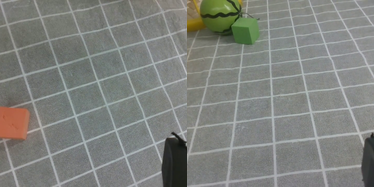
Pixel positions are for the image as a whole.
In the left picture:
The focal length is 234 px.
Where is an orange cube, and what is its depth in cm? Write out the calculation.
Pixel: (10, 123)
Opposite edges: (9, 139), (11, 107)
Size in the image = √((11 - 9)² + (139 - 107)²) = 32 px
Physical size ≈ 3.7 cm
Depth = focal length · physical size / size in the image = 234 · 3.7 / 32 = 27.1 cm
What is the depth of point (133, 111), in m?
0.35
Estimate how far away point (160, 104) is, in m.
0.36
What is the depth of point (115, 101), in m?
0.35
